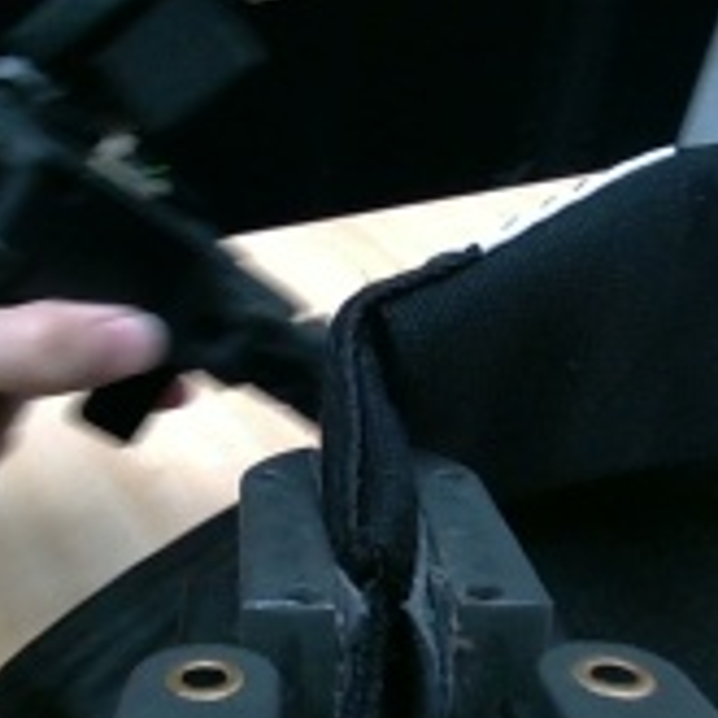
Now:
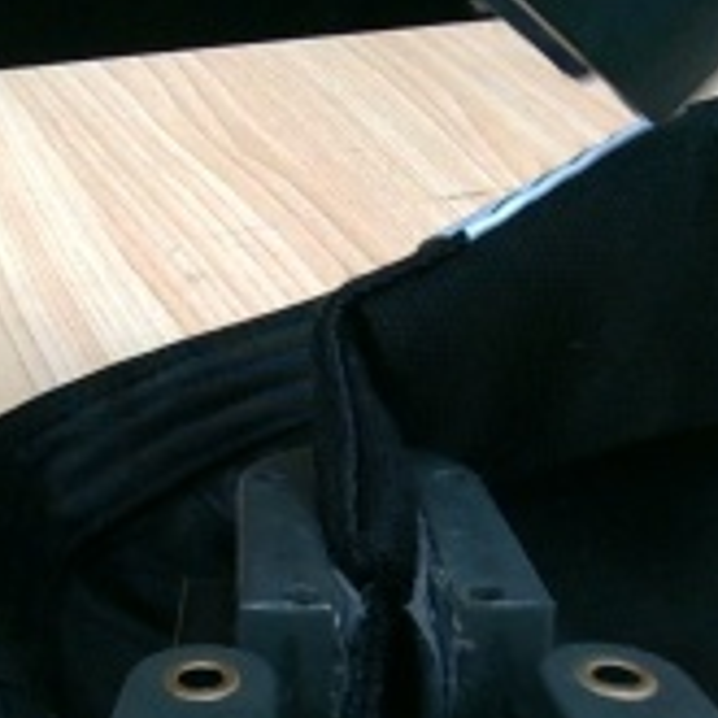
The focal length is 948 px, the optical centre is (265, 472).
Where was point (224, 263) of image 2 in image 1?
[187, 459]
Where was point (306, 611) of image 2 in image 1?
on the gripper
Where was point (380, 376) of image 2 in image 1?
moved
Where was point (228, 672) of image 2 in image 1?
on the gripper
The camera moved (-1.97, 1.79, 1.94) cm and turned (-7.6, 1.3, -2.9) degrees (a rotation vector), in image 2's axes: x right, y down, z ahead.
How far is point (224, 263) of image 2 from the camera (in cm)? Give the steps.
Same point in image 1: (187, 459)
Lens distortion: small
With the camera's turn undone = (187, 459) rotated by (7.6, -1.3, 2.9) degrees = (168, 328)
Shift in y = 328 - 263 = 65 px
Pixels from centre = 328 - 472 = -144 px
Depth = (focal length * move down - pixels from centre * move ahead) / shift = (948 * 1.79 - (-144) * 1.94) / 65 = (1696.92 - (-279.36)) / 65 = 1976.28 / 65 = 30.4 cm
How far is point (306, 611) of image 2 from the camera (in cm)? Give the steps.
Same point in image 1: it moves with the camera, so can't triangulate
Depth ~ 8.2 cm
